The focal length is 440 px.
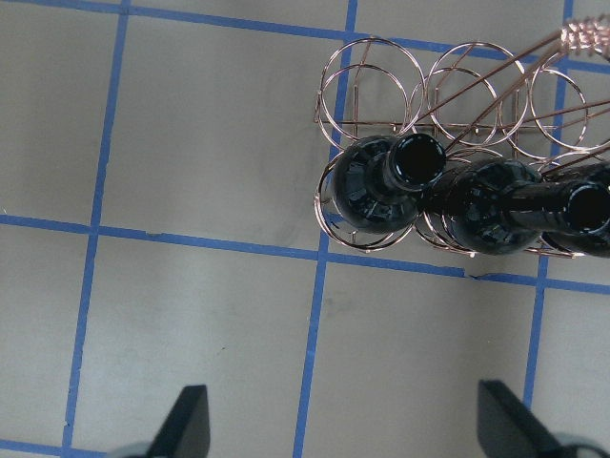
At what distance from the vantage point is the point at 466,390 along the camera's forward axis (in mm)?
474

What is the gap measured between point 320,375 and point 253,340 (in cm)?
8.2

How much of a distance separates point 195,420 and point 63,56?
1.570ft

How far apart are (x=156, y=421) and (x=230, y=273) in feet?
0.577

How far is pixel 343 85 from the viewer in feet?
1.561

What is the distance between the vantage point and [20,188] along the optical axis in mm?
470

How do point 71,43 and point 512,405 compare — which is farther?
point 71,43

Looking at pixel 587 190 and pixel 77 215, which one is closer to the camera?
pixel 587 190

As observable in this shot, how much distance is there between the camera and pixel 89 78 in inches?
18.57

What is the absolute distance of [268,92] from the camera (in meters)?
0.474

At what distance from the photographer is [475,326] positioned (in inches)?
18.69

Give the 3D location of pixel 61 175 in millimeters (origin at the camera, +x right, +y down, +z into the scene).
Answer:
(-267, -55, 470)

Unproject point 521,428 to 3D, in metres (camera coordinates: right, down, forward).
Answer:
(0.055, 0.053, 0.115)

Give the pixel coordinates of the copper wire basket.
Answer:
(457, 125)

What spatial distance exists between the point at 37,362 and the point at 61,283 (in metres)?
0.087

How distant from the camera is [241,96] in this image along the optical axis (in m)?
0.474

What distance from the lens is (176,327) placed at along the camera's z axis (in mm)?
471

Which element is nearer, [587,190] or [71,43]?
[587,190]
